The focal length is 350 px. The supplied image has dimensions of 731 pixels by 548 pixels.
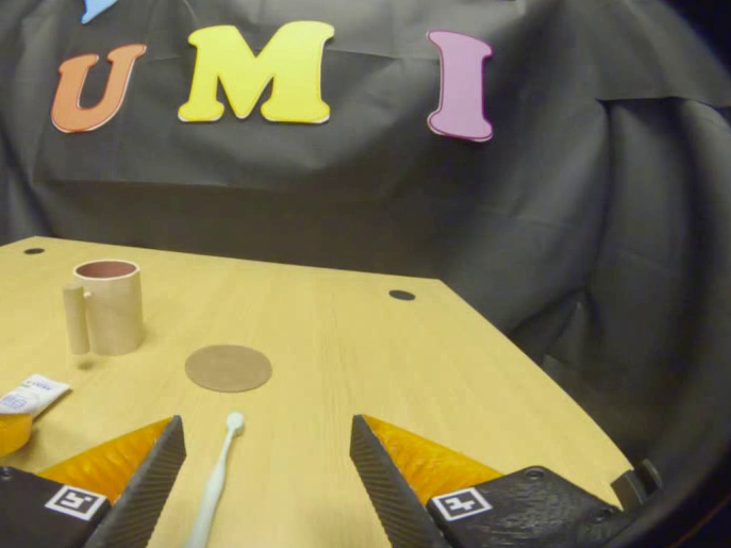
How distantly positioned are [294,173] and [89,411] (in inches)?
23.61

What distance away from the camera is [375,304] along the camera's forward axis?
22.41 inches

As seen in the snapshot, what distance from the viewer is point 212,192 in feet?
2.135

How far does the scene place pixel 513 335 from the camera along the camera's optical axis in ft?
2.594

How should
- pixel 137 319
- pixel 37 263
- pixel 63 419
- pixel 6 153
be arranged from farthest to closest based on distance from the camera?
pixel 6 153
pixel 37 263
pixel 137 319
pixel 63 419

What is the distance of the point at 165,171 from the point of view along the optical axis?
0.625 metres

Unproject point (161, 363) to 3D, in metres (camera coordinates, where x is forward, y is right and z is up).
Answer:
(0.290, -0.202, -0.107)

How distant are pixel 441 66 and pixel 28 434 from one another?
35.48 inches

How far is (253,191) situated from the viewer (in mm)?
661

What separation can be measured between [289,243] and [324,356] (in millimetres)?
399

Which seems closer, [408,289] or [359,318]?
[359,318]

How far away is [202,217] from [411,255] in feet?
1.534

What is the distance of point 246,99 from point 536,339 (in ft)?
3.093

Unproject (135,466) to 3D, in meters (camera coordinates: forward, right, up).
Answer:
(0.079, -0.072, -0.078)

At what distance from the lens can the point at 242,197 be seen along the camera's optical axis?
2.175ft

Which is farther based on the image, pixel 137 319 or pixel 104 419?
pixel 137 319

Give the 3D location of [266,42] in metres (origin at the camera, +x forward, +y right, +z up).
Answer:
(0.584, -0.179, 0.601)

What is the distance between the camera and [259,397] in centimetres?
28.1

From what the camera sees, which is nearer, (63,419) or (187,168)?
(63,419)

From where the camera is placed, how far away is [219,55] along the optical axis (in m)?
0.584

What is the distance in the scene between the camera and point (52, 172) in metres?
0.574

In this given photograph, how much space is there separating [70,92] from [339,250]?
0.898 meters

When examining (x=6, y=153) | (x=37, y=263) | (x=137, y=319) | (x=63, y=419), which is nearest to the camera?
(x=63, y=419)
